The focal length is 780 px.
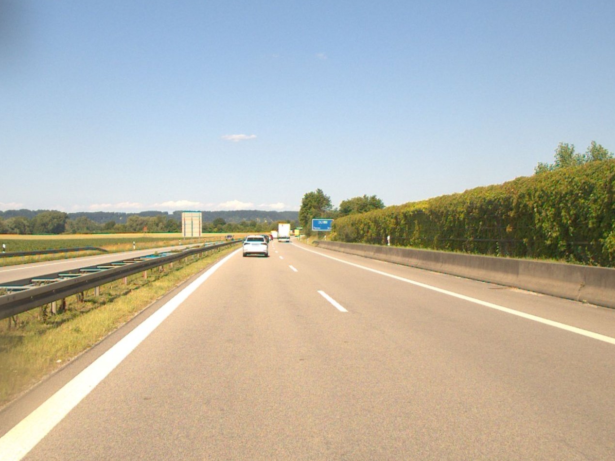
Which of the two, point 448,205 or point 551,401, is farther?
point 448,205

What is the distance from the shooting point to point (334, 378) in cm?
874

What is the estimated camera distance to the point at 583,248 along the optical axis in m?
24.8

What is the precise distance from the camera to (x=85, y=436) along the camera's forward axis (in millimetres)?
6030

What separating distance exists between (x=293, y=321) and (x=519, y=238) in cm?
1799

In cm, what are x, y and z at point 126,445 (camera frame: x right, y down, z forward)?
(-135, 152, 578)

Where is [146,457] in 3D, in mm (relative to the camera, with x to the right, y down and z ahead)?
(-1163, 1564, 5628)

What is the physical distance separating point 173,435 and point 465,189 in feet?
109

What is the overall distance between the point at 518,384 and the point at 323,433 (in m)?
3.07

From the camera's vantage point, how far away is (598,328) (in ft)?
45.6

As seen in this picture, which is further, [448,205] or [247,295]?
[448,205]

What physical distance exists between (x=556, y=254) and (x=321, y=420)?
861 inches

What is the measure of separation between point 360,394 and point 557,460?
260cm

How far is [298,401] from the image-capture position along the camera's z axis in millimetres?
7485

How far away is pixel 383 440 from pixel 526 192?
2389 centimetres

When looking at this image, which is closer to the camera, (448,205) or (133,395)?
(133,395)

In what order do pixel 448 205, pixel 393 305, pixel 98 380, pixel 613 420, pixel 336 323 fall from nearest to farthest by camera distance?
pixel 613 420 → pixel 98 380 → pixel 336 323 → pixel 393 305 → pixel 448 205

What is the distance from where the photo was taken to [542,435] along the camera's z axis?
6.36m

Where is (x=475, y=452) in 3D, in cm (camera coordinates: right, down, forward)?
(123, 156, 583)

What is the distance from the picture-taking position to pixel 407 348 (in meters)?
11.1

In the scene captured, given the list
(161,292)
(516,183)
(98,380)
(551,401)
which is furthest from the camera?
(516,183)

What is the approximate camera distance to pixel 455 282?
26.4 metres

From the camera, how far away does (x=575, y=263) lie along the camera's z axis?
2081cm
